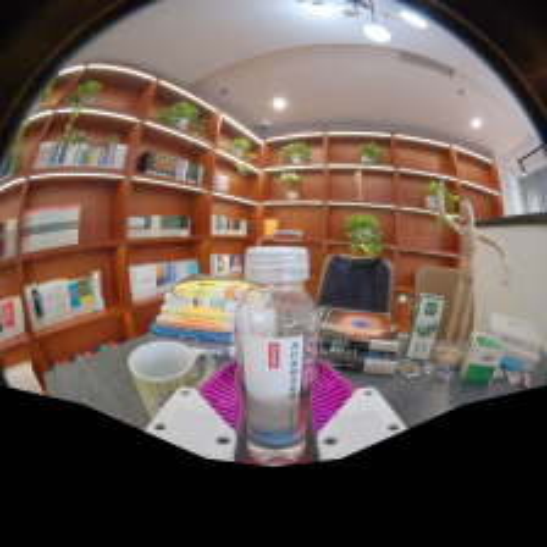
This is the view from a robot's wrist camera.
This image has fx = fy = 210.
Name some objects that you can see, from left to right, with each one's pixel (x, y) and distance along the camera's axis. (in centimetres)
1. white mug: [157, 369]; 22.1 cm
2. green potted plant: [181, 113]; 119.8 cm
3. yellow book: [189, 289]; 45.1 cm
4. green potted plant: [240, 147]; 206.1 cm
5. yellow book: [269, 225]; 257.7 cm
6. green potted plant: [289, 179]; 232.7 cm
7. green potted plant: [299, 152]; 220.2 cm
8. wooden bookshelf: [304, 189]; 243.4 cm
9. black chair: [345, 279]; 99.6 cm
10. green potted plant: [365, 233]; 204.0 cm
11. green potted plant: [369, 155]; 194.8 cm
12. green and white box: [428, 313]; 32.8 cm
13. green potted plant: [433, 189]; 161.6 cm

